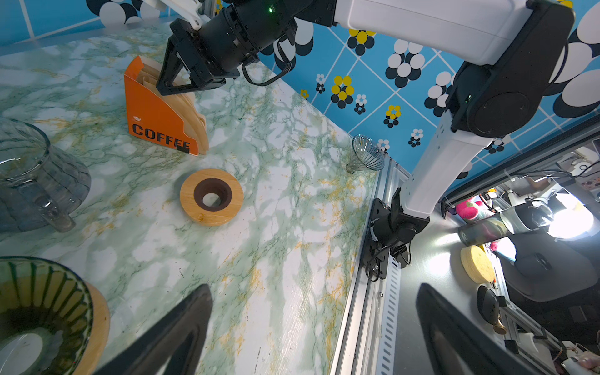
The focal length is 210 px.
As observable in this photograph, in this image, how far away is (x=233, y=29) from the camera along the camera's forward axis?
0.838 feet

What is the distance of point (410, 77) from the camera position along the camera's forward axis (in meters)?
0.594

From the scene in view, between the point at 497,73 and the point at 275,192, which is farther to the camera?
the point at 275,192

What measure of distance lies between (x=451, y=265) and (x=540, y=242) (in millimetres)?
893

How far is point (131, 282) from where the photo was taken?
28.1cm

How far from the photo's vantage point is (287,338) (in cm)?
33.6

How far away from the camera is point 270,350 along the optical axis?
12.51 inches

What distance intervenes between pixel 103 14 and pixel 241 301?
2.070ft

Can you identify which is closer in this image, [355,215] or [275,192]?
[275,192]

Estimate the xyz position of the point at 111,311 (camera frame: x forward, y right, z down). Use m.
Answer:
(0.260, -0.250, 0.159)

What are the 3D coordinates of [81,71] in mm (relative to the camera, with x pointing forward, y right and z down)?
(380, -422, -173)

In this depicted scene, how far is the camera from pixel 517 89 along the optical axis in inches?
9.01

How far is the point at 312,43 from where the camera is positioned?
2.088 feet

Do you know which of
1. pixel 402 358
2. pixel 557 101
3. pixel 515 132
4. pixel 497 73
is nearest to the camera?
pixel 497 73

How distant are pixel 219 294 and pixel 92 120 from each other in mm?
344

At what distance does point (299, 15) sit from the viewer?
0.245 metres

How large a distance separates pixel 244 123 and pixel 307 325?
1.376ft

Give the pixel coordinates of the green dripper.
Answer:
(42, 302)
